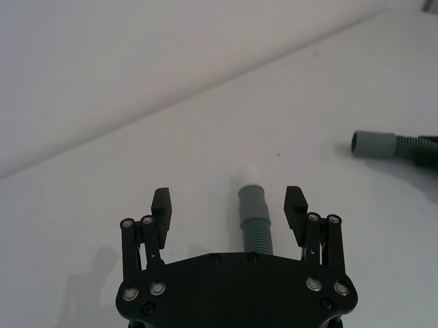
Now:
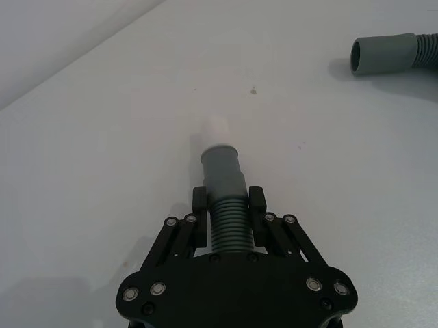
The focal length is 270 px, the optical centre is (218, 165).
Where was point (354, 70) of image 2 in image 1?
[353, 152]
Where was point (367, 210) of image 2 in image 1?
[349, 246]
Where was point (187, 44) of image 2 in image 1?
[236, 118]
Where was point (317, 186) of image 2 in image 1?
hidden
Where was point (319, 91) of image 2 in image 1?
[326, 162]
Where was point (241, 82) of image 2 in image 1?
[271, 149]
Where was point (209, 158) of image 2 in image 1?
[244, 193]
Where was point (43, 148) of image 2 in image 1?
[133, 171]
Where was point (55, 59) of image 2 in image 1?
[142, 114]
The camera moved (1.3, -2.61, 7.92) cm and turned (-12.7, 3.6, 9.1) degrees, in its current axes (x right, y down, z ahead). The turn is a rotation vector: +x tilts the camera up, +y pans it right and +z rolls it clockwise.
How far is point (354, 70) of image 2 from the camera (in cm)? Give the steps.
In image 1: (353, 152)
Lens distortion: small
With the camera's turn undone = (353, 152) rotated by (12.7, -3.6, -9.1) degrees = (329, 71)
Shift in x = 329 - 354 = -25 px
Pixels from centre = 329 - 218 = 111 px
Depth = (focal length * move right - pixels from centre * move ahead) / shift = (270 * 1.3 - 111 * 7.92) / (-25) = (351 - 879.12) / (-25) = -528.12 / (-25) = 21.1 cm
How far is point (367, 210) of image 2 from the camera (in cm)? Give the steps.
In image 1: (349, 246)
Lens distortion: small
With the camera's turn undone = (349, 246) rotated by (12.7, -3.6, -9.1) degrees = (331, 164)
Shift in y = 164 - 210 = -46 px
Pixels from centre = 164 - 165 = -1 px
Depth = (focal length * move down - pixels from centre * move ahead) / shift = (270 * (-2.61) - (-1) * 7.92) / (-46) = (-704.7 - (-7.92)) / (-46) = -696.78 / (-46) = 15.1 cm
